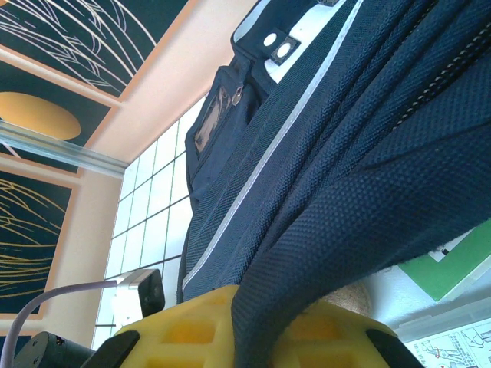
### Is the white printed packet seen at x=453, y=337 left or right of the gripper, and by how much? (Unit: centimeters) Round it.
Right by 11 cm.

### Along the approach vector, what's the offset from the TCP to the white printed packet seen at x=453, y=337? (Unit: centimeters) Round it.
Roughly 4 cm.

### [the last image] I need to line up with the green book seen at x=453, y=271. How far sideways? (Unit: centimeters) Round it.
Right by 11 cm.

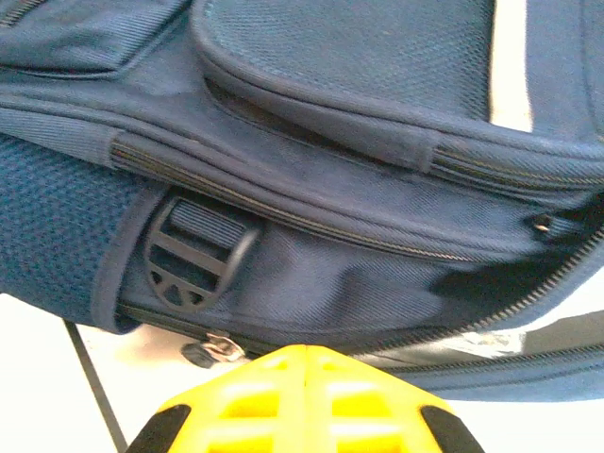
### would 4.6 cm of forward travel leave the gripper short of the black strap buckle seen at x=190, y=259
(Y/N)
N.

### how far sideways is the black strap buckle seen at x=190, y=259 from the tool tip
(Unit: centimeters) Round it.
Left by 3 cm.

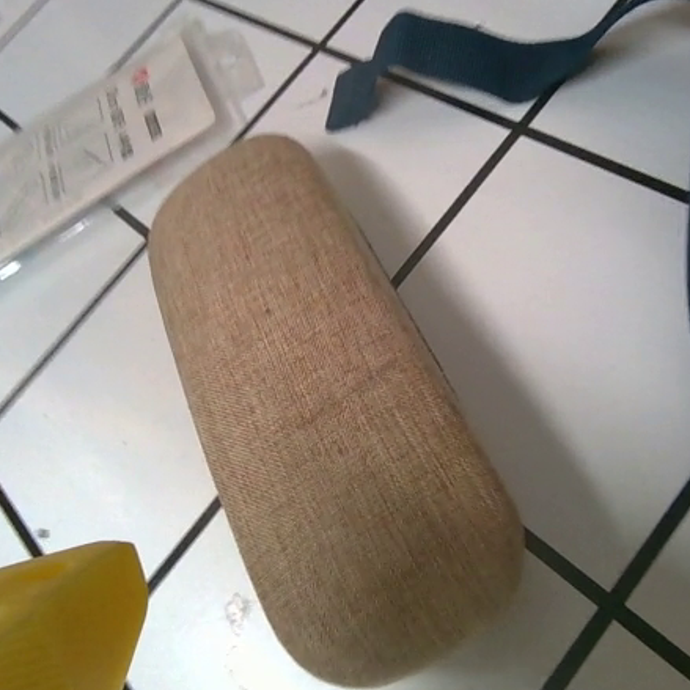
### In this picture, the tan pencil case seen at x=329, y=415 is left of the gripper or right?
Left.

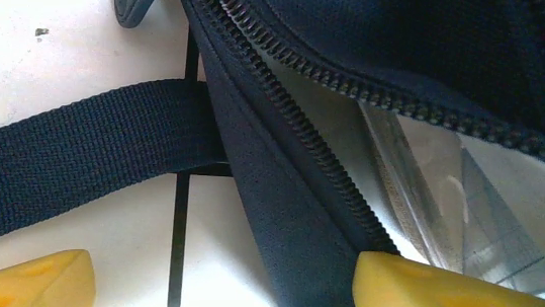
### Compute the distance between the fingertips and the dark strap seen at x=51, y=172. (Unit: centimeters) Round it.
Roughly 5 cm.

